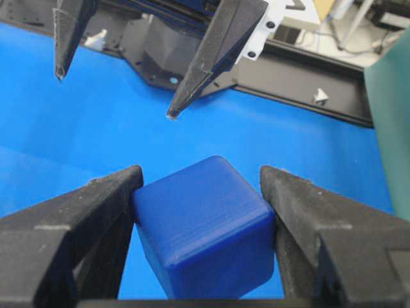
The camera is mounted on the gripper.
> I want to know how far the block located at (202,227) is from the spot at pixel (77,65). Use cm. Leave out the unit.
56.8
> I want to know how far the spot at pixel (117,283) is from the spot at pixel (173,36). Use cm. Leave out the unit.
54.5
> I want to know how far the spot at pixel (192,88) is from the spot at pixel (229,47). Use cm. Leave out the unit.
3.0
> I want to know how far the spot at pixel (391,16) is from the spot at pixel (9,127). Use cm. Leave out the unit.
257.8
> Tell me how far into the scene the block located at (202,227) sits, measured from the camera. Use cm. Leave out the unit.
12.2
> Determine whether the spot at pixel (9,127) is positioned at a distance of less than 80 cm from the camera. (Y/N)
Y
